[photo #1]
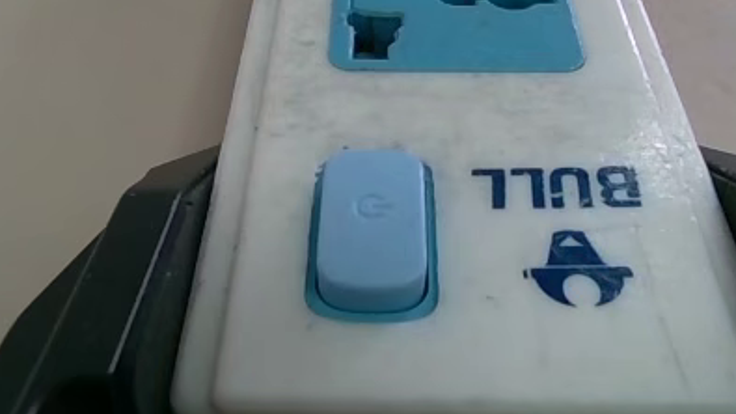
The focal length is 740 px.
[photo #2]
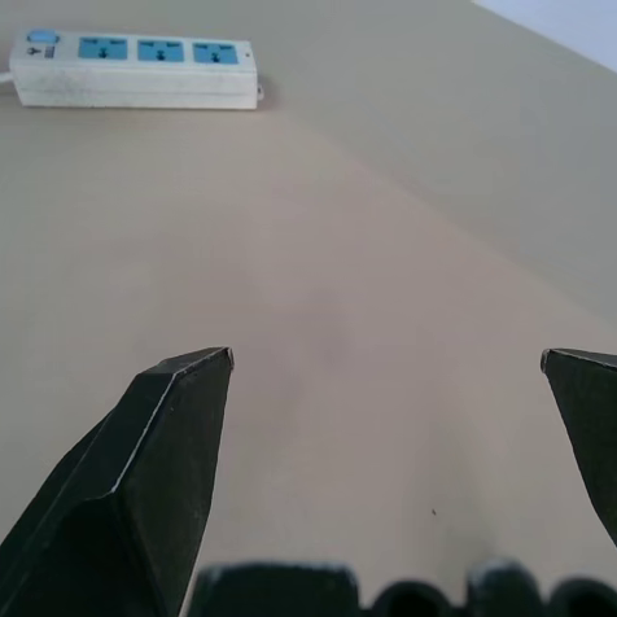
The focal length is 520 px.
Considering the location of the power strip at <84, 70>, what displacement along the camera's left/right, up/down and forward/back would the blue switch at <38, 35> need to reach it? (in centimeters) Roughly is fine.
3 centimetres to the right, 2 centimetres down and 0 centimetres forward
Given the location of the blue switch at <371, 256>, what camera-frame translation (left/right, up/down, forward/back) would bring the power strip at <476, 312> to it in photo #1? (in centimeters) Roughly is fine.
1 centimetre to the left, 1 centimetre up and 0 centimetres forward
